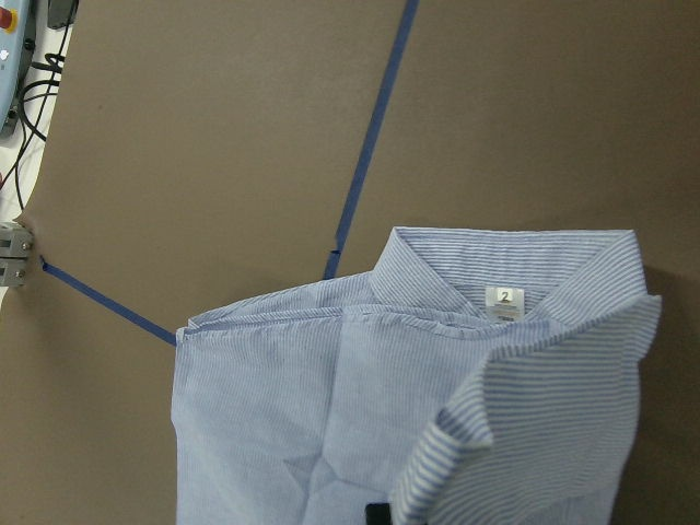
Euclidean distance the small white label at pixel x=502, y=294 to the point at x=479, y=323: 0.023 m
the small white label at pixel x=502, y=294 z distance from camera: 0.319 m
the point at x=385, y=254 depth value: 0.354 m
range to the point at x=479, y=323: 0.323 m
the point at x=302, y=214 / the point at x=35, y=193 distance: 0.361 m
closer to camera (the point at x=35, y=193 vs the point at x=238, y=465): The point at x=238, y=465
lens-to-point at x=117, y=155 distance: 0.508 m
